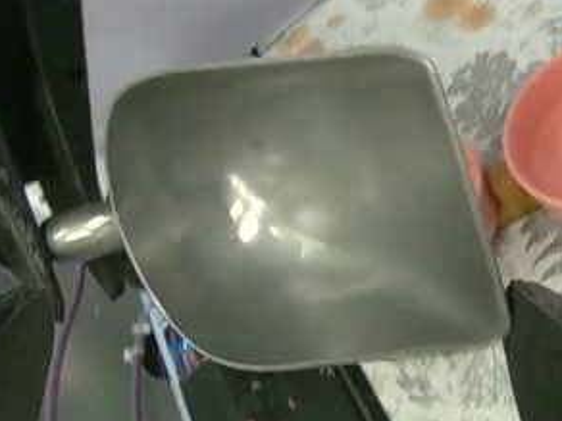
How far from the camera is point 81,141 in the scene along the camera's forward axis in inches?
12.07

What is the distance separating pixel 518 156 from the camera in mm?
540

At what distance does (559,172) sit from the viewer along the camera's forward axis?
541 mm

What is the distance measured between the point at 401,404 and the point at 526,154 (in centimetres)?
18.5

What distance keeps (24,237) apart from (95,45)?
620 millimetres

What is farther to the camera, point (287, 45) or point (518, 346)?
point (287, 45)

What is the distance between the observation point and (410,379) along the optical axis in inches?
22.17

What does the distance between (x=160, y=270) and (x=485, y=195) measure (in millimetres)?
371

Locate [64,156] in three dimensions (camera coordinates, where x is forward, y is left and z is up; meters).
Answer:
(0.307, 0.080, 0.020)

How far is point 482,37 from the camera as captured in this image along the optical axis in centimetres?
67.6

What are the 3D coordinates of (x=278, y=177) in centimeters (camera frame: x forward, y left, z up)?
(19.7, 0.1, 0.8)

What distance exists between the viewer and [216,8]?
2.912ft

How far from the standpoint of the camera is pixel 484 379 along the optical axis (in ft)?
1.745

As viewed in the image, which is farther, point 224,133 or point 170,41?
point 170,41

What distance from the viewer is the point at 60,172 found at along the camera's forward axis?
316 mm

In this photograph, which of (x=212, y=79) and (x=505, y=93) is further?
(x=505, y=93)

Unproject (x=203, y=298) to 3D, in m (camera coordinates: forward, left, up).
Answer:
(0.207, 0.019, -0.022)

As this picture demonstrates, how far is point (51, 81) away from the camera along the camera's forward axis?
0.992ft

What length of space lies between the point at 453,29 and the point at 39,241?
0.498m

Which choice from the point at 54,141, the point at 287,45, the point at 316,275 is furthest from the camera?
the point at 287,45

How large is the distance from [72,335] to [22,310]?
26.78 inches

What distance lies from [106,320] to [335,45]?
0.331 meters

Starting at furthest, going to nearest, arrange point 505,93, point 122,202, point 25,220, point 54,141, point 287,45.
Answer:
point 287,45, point 505,93, point 54,141, point 25,220, point 122,202
